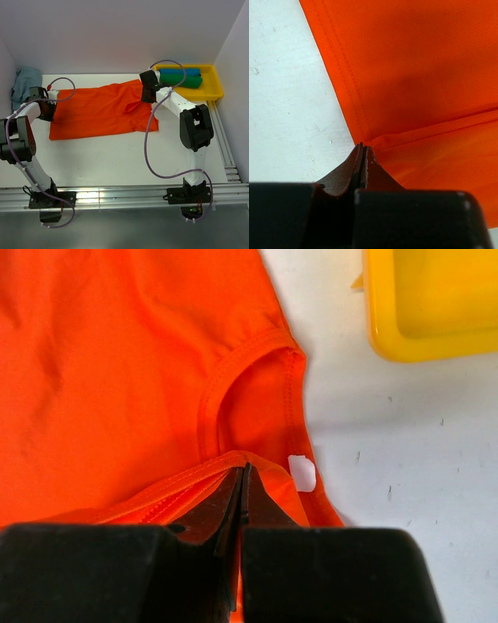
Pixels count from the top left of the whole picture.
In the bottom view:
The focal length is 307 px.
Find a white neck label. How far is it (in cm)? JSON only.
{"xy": [303, 474], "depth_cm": 22.2}
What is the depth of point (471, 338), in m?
0.144
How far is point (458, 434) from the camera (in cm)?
21.3
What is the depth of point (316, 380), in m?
0.213
